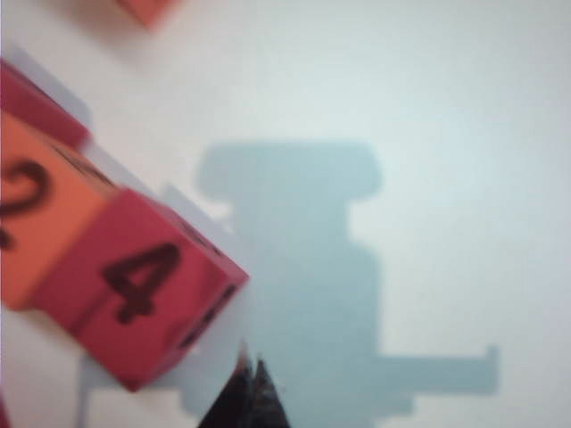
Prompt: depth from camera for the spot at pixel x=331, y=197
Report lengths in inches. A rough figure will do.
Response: Roughly 8 in

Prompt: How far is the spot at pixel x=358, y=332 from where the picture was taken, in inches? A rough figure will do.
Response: Roughly 7 in

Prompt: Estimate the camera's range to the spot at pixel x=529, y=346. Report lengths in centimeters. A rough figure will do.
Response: Roughly 18 cm

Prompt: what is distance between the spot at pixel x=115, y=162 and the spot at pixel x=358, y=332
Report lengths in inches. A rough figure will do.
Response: Roughly 6 in

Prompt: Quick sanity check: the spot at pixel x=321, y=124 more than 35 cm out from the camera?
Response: No

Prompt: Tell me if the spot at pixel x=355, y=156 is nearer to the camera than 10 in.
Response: Yes

